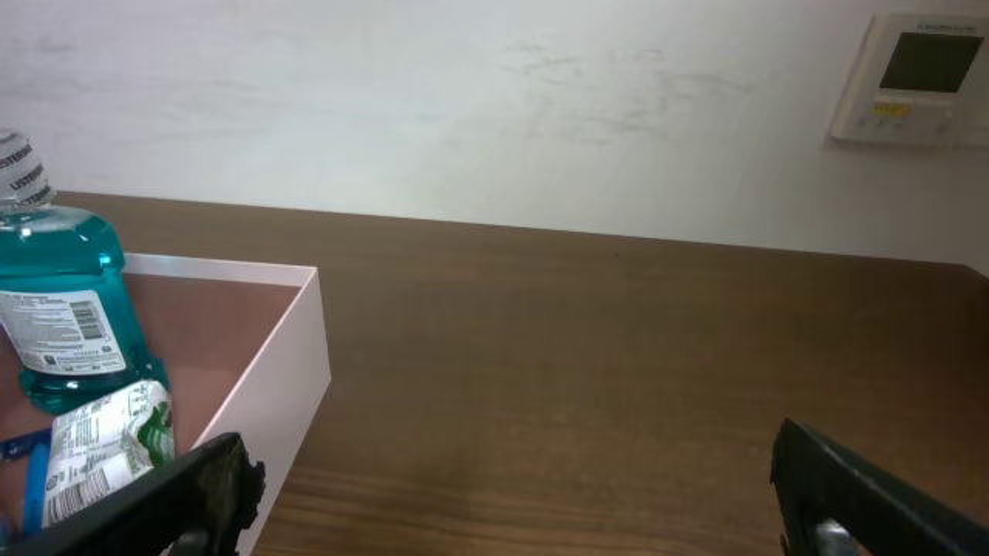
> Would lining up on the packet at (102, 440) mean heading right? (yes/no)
No.
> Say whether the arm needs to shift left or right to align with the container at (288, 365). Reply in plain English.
Left.
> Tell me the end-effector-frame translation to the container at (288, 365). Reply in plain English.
You'd move 0.113 m left, 0.089 m down and 0.160 m forward.
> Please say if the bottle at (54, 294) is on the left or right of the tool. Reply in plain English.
Pretty sure it's left.
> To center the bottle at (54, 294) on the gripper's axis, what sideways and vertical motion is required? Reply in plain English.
The in-plane displacement from the gripper axis to the bottle at (54, 294) amounts to 0.232 m left and 0.047 m down.
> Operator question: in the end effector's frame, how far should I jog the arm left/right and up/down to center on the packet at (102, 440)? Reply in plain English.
The alignment correction needed for the packet at (102, 440) in the gripper's frame is 0.205 m left and 0.117 m down.
